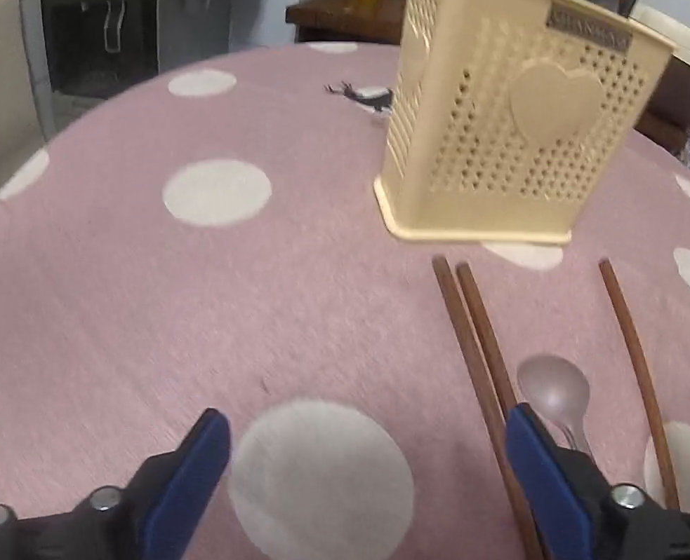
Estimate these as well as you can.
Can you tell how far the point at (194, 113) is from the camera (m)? 0.331 metres
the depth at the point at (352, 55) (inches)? 18.8 inches
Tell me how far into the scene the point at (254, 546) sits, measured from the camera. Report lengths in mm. 126 millimetres
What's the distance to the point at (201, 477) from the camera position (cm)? 8.7 centimetres
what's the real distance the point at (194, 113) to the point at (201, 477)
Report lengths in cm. 32.1 centimetres
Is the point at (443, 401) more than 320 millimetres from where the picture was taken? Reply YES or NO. NO
